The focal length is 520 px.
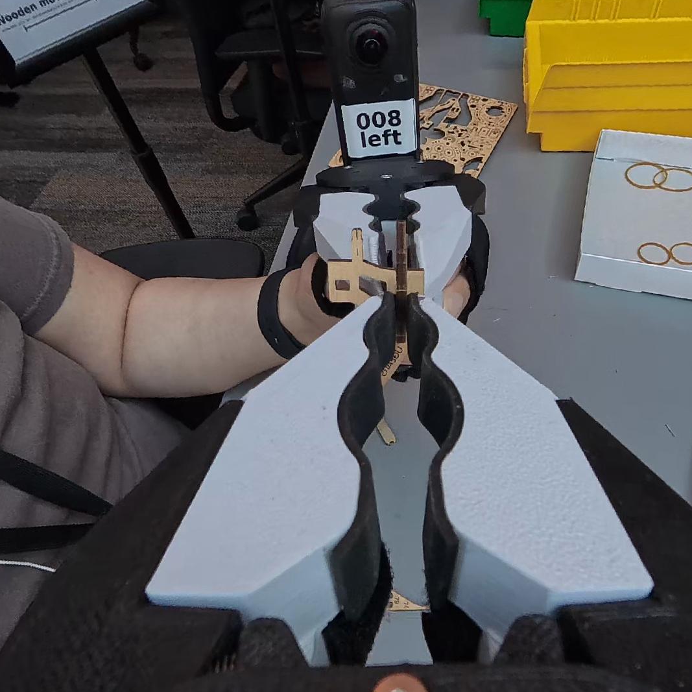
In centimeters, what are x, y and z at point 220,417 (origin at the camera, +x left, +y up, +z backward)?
(2.1, -1.2, -9.6)

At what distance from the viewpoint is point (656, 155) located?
0.500m

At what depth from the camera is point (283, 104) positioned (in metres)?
1.242

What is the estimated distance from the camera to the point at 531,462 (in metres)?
0.079

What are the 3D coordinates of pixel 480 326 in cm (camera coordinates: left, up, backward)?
(-11.9, 1.8, -43.2)

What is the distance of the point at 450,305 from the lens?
0.803 feet

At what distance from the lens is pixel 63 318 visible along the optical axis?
1.300 feet

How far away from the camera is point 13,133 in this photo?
2202 millimetres

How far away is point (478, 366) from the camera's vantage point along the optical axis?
10.2cm

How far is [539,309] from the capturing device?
16.95 inches

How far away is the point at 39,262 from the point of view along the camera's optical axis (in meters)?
0.378
